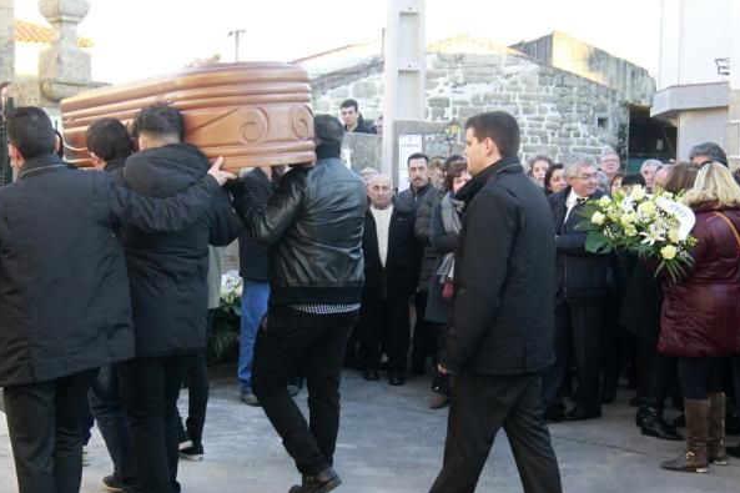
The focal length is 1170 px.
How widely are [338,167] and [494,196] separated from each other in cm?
111

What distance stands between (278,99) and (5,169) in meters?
8.76

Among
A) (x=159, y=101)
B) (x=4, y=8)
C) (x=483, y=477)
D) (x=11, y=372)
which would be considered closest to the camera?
(x=11, y=372)

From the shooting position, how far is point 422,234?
8989 mm

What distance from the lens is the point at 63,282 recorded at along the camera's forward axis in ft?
15.3

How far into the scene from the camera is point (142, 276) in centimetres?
516

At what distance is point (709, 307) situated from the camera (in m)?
6.80

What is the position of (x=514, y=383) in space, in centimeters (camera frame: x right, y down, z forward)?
(62, 59, 503)

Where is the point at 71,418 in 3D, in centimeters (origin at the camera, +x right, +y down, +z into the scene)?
(-125, 72, 486)

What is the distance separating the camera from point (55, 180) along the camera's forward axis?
15.6ft

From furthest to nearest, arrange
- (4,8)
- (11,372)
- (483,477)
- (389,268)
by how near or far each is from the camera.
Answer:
(4,8), (389,268), (483,477), (11,372)

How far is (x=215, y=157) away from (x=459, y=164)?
3.71m

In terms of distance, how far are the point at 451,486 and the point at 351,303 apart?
116 cm

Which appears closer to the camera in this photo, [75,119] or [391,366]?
[75,119]

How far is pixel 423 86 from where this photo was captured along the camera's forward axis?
504 inches

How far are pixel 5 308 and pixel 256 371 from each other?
1.50m

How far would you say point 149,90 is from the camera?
18.6ft

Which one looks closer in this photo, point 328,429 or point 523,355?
point 523,355

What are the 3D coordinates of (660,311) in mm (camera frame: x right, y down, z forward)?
(1909, 427, 7730)

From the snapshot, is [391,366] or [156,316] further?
[391,366]

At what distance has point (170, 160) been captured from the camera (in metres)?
5.17

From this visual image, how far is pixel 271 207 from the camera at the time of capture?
5706 millimetres

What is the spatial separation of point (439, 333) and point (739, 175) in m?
2.56
